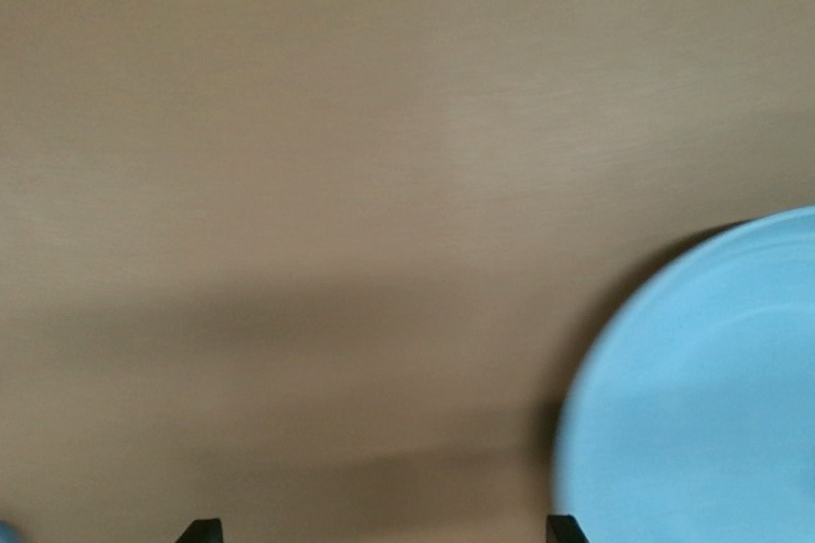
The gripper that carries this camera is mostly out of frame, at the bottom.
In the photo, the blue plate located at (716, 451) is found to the right of the gripper.
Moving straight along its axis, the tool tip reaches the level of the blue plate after 6.8 centimeters.
